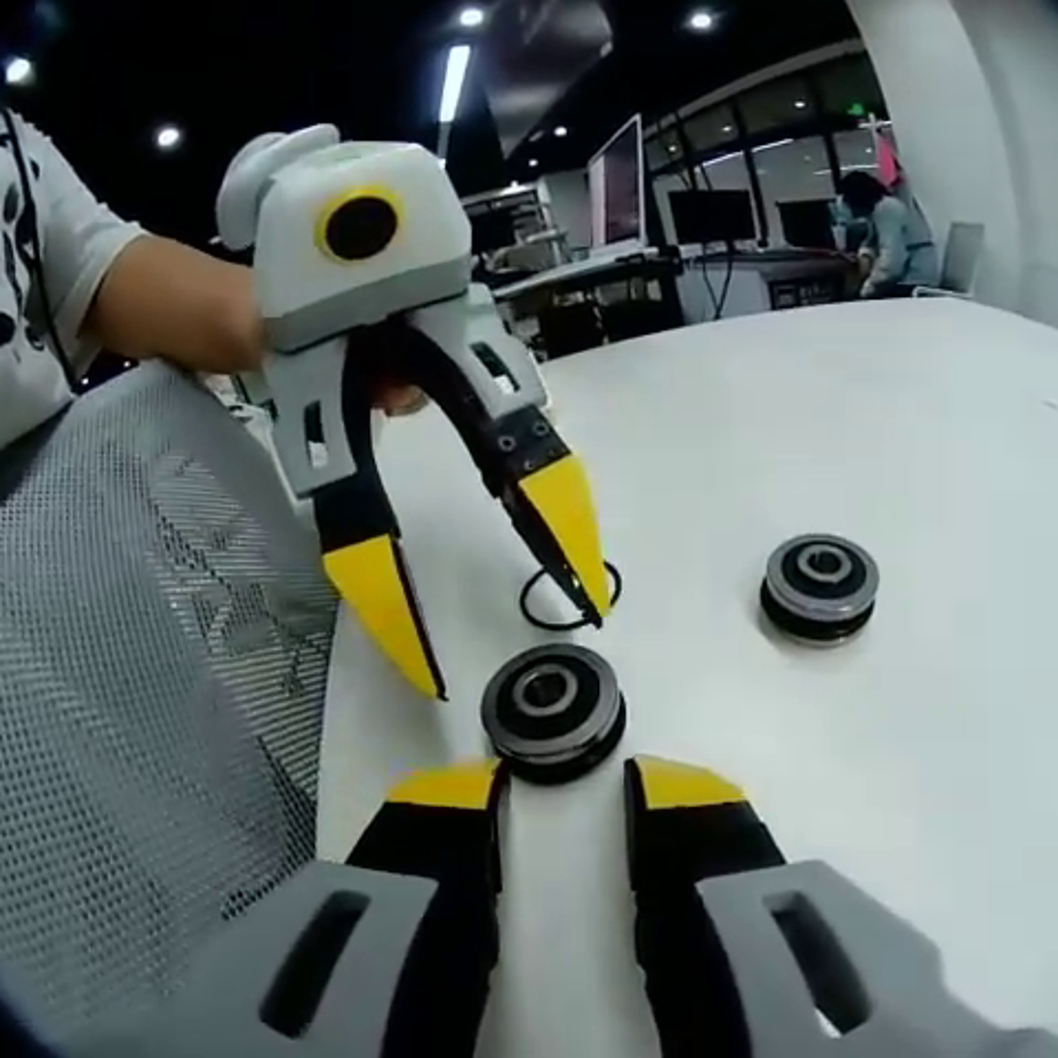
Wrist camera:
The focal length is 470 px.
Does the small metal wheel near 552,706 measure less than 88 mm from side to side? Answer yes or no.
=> Yes
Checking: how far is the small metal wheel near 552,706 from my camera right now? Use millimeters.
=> 125
